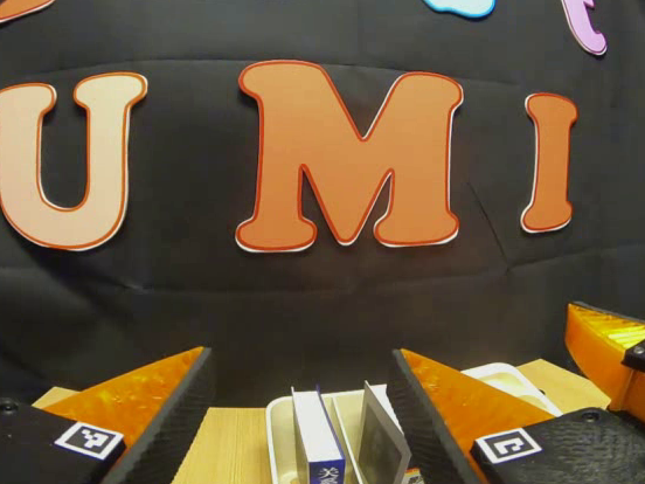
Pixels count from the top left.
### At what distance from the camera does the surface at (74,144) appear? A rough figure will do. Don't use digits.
nineteen inches

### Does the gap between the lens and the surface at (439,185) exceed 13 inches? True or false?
true

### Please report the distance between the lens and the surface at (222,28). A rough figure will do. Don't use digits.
nineteen inches

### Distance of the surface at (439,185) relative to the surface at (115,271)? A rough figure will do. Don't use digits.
twenty-three inches

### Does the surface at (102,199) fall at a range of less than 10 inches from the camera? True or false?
false

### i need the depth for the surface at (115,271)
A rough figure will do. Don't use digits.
twenty-two inches

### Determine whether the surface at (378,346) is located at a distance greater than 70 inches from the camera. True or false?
false

